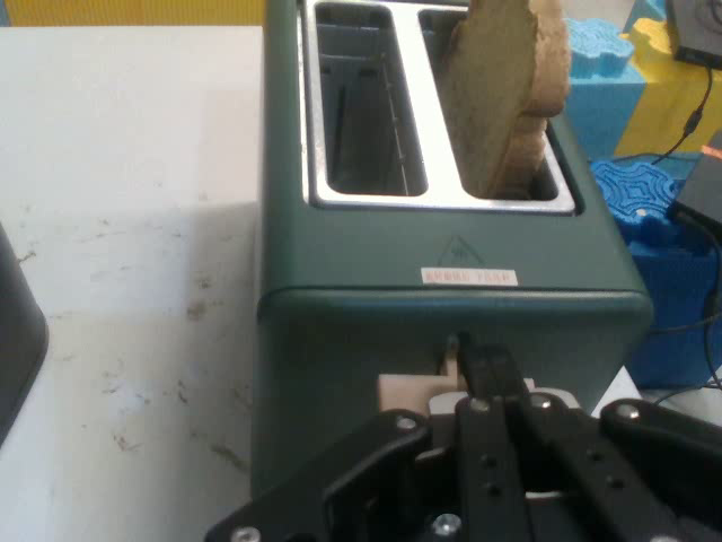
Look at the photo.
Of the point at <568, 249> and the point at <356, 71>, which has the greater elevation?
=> the point at <568, 249>
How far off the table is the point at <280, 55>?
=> 154 mm
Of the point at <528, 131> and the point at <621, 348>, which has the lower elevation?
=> the point at <621, 348>
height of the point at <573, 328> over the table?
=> 143 mm
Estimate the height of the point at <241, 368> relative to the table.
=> 0 mm
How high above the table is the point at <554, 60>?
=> 193 mm
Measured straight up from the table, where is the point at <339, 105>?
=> 104 mm
